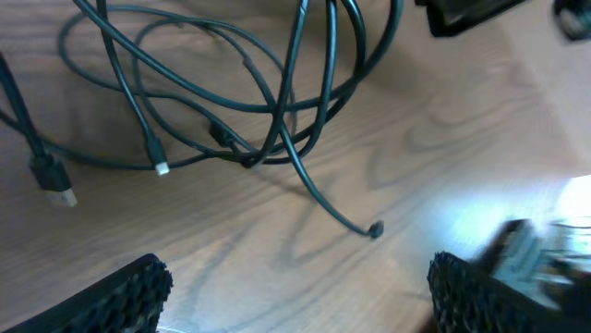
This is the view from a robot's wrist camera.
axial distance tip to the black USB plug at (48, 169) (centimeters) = 11.9
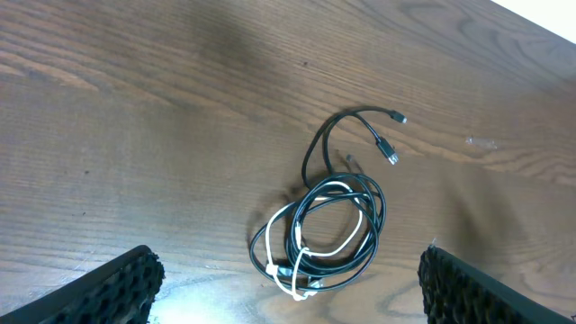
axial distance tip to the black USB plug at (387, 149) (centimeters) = 32.3
